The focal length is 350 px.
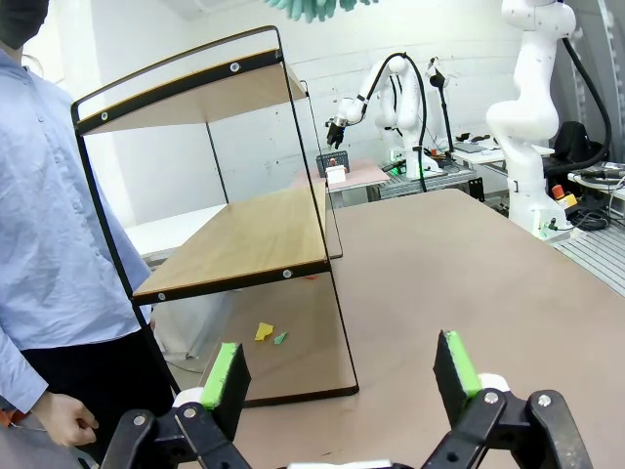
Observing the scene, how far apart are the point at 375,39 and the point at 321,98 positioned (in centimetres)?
82.6

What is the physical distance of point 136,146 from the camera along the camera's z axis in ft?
6.37

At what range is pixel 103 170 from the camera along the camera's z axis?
173.3 centimetres

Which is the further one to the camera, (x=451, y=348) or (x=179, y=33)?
(x=179, y=33)

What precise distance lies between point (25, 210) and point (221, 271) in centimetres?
33.8

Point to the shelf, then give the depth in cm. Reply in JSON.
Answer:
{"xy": [244, 244], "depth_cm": 39.7}

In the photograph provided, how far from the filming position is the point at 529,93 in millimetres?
750

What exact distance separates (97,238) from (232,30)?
10.747 feet

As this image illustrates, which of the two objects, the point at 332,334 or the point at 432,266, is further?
the point at 432,266

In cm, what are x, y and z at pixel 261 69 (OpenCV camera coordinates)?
(-4.1, -13.5, 25.7)

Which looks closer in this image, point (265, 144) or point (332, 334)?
point (332, 334)

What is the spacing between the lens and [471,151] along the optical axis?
211.9cm

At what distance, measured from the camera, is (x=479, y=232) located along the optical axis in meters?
0.69

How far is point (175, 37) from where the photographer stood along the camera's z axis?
8.719ft

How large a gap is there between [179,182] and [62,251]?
83.78 inches

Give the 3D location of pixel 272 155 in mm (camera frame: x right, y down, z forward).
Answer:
(-404, -846, 3483)

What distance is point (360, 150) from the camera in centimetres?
338.7

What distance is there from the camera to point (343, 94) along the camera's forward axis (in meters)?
3.26
